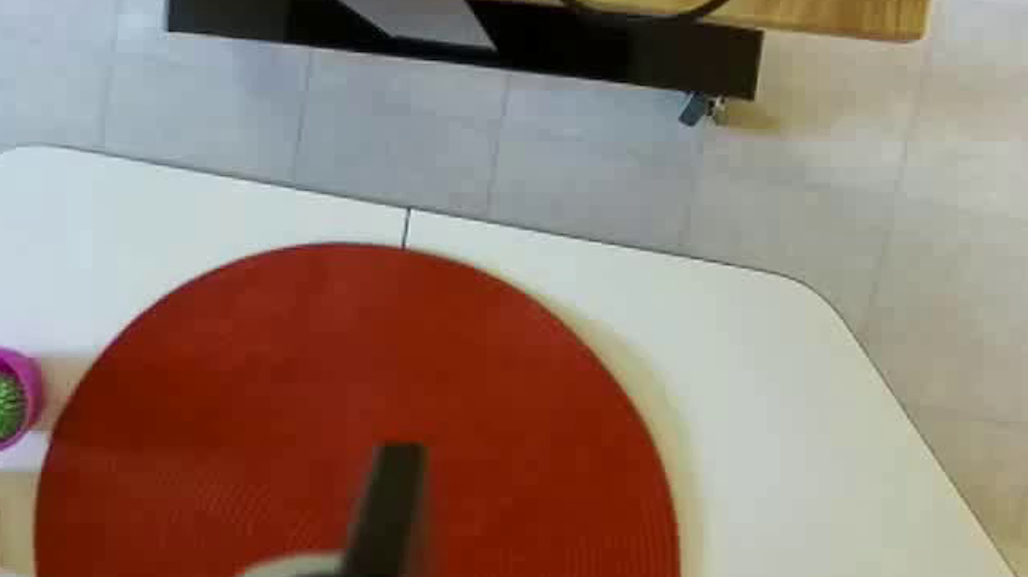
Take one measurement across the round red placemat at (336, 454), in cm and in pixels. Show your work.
Actual size ≈ 35.4 cm
Endpoints: (65, 405), (673, 516)
Apparent size = √((673 − 65)² + (516 − 405)²) = 618 px
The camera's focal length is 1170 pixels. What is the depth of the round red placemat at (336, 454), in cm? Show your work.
Depth = focal length × actual size / apparent size = 1170 × 35.4 / 618 = 67.0 cm
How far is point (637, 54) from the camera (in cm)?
121.6
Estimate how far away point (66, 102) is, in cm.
146.1
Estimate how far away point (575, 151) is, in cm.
139.7
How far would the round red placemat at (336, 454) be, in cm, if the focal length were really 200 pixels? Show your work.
Depth = focal length × actual size / apparent size = 200 × 35.4 / 618 = 11.5 cm
